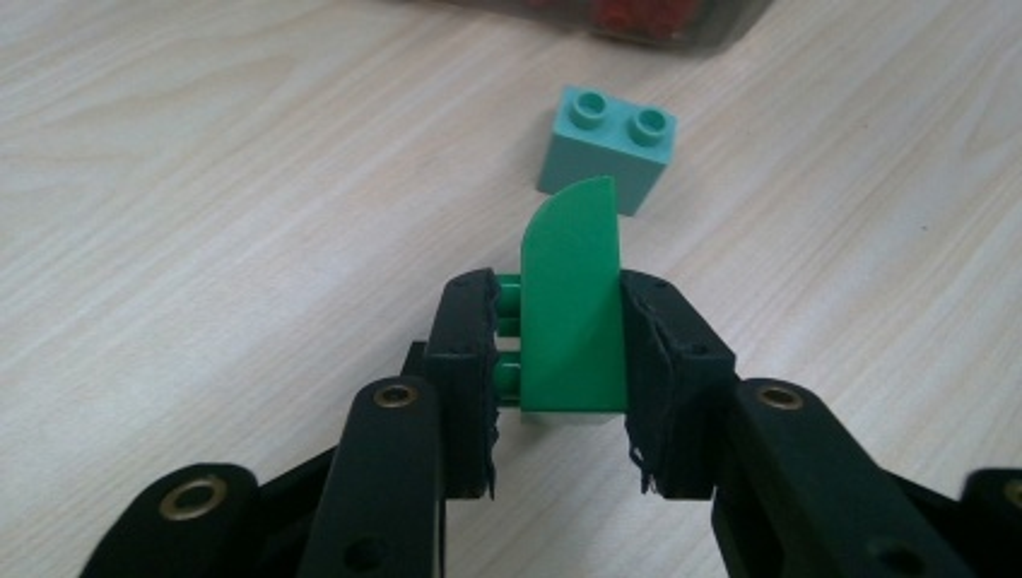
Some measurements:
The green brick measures 1.9 centimeters across.
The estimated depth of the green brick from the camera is 9.7 centimeters.
